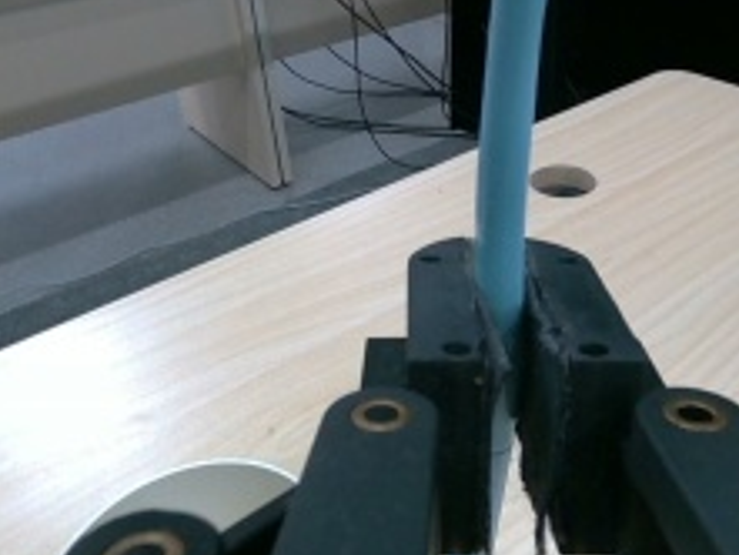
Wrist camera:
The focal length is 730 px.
Camera-to-toothbrush at (506, 98) range? Use a full sentence.
Answer:
The scene depth at the toothbrush at (506, 98) is 79 mm.
Say the depth of the spot at pixel (449, 192). Use a full sentence.
Answer:
The camera is separated from the spot at pixel (449, 192) by 519 mm.
What is the depth value of the spot at pixel (630, 432)? Use a full sentence.
Answer:
The z-distance from the camera to the spot at pixel (630, 432) is 71 mm.
Which lies at the greater depth: the spot at pixel (667, 65) or the spot at pixel (647, 486)? Use a full sentence.
Answer:
Of the spot at pixel (667, 65) and the spot at pixel (647, 486), the one farther from the camera is the spot at pixel (667, 65).
If you measured straight from the toothbrush at (506, 98) to the spot at pixel (647, 486) with a ruler, what would you get? Use a full sentence.
Answer:
The Euclidean distance from the toothbrush at (506, 98) to the spot at pixel (647, 486) measures 43 mm.
Give me the range from the camera to the spot at pixel (459, 41). Use a full sentence.
Answer:
The spot at pixel (459, 41) has a depth from the camera of 1547 mm.
